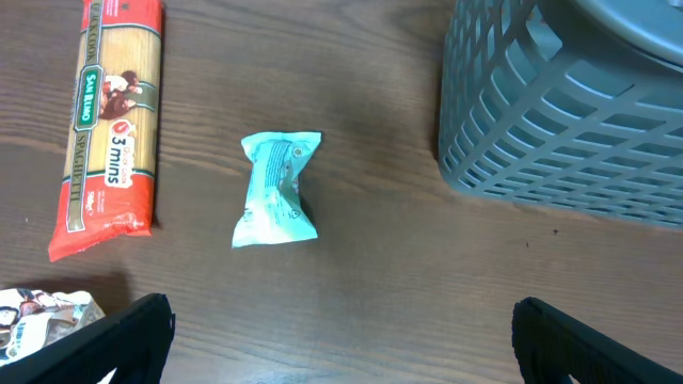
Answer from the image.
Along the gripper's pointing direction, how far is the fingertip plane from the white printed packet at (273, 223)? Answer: ~0.207 meters.
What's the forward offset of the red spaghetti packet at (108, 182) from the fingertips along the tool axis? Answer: ~0.230 meters.
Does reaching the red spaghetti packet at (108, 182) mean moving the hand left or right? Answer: Left.
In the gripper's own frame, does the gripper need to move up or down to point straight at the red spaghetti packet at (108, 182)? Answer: Down.
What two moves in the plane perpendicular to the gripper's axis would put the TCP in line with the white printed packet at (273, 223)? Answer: Left by 0.065 meters, then down by 0.097 meters.
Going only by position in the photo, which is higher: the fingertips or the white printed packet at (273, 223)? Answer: The white printed packet at (273, 223).
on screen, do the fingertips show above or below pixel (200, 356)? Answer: Above.
